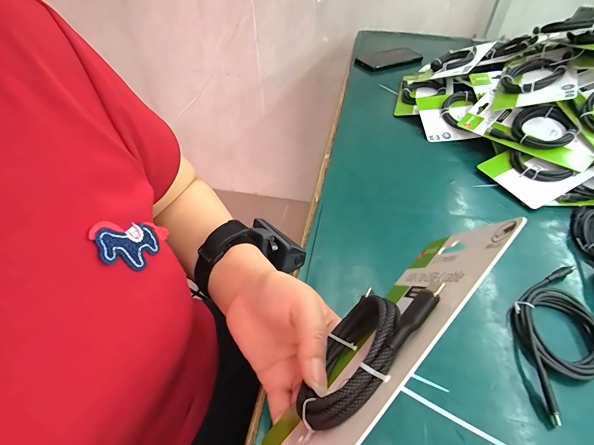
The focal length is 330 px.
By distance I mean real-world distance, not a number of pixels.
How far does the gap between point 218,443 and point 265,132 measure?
1.10 meters

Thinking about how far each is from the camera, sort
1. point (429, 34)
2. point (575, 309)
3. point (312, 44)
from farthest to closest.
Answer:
point (312, 44)
point (429, 34)
point (575, 309)

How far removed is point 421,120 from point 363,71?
10.16 inches

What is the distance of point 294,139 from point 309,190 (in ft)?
0.68

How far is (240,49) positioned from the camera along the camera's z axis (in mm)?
1158

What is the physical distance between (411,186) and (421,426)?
0.47 m

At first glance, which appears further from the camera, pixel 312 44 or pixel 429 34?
pixel 312 44

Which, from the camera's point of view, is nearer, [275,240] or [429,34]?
[275,240]

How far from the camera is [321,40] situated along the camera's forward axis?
106.0cm

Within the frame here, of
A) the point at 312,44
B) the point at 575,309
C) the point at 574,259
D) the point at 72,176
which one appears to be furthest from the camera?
the point at 312,44

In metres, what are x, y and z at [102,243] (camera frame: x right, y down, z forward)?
(-0.112, 0.012, 0.193)

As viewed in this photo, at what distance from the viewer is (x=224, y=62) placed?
1.20 metres

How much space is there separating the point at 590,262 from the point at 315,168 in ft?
3.21

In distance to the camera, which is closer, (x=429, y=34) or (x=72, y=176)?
(x=72, y=176)

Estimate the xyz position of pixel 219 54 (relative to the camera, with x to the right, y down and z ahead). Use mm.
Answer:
(-277, -605, 1182)

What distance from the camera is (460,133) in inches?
21.01

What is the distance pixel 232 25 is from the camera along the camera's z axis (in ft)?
3.66

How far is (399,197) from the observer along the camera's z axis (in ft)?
2.17

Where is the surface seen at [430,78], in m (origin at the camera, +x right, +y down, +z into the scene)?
(0.268, -0.290, 0.645)

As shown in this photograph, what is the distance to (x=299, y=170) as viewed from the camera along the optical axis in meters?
1.30

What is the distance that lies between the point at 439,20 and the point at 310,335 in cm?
106.7

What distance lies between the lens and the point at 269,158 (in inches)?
52.01

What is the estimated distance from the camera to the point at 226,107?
1.27 meters
